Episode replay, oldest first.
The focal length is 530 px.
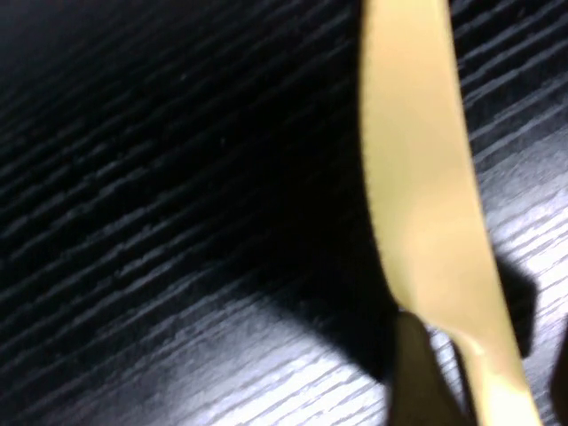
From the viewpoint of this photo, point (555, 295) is 4.7 in away.
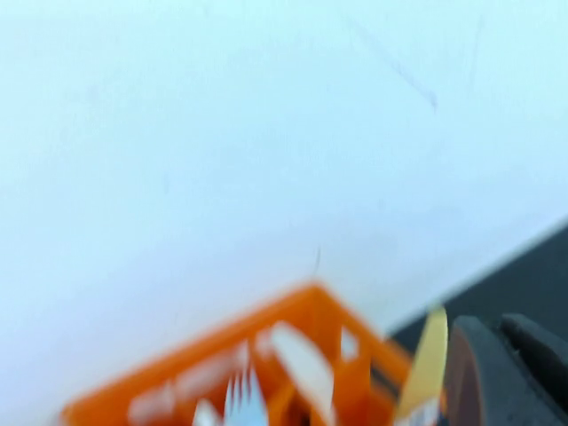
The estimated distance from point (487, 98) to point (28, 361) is 15.7 in.
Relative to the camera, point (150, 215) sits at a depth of 12.5 in.
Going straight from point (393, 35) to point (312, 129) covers 3.3 in.
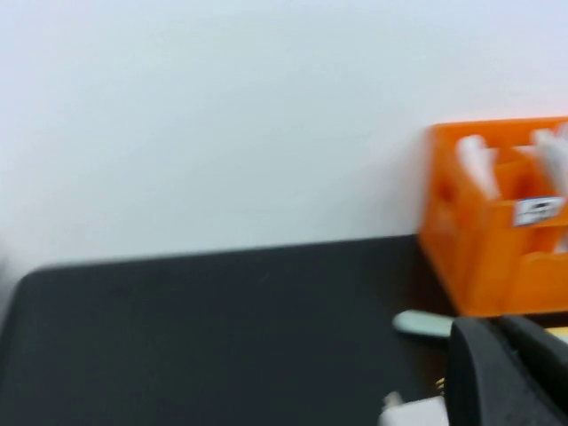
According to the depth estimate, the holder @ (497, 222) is 16.7 in from the camera.
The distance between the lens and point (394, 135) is 20.3 in.
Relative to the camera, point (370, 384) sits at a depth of 16.7 in.
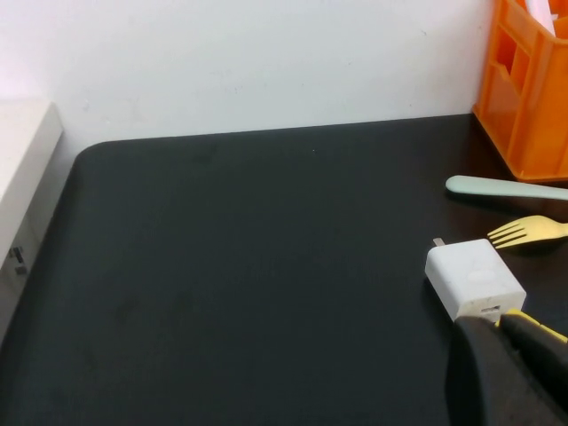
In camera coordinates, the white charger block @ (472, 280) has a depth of 13.6 in.
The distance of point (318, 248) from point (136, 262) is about 5.6 in.
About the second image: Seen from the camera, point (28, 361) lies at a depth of 12.4 in.
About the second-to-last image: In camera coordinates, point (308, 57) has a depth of 18.2 in.
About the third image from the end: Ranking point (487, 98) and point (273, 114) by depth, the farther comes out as point (487, 98).
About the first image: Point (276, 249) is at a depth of 4.3 in.
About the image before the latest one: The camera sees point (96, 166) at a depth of 19.5 in.
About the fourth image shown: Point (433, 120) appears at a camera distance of 21.9 in.
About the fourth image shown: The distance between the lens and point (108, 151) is 21.6 in.
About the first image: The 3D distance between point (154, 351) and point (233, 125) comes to 2.0 in.
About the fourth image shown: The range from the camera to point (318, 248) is 16.4 in.
